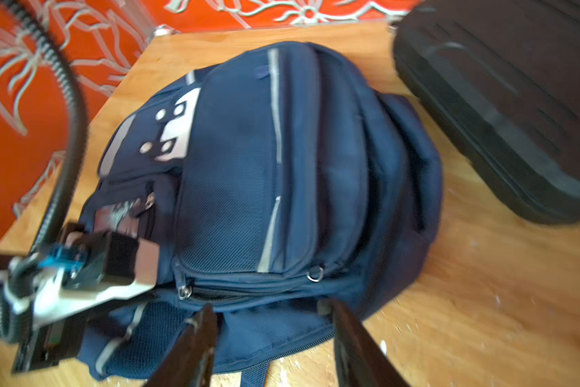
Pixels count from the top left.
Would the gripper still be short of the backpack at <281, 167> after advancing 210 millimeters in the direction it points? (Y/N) N
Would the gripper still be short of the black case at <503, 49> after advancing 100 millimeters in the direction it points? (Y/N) Y
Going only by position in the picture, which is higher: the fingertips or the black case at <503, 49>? the black case at <503, 49>
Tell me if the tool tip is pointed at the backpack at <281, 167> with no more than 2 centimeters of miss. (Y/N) Y
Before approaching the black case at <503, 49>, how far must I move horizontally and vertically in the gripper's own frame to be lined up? 0.204 meters right, then 0.093 meters up
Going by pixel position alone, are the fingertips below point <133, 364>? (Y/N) N
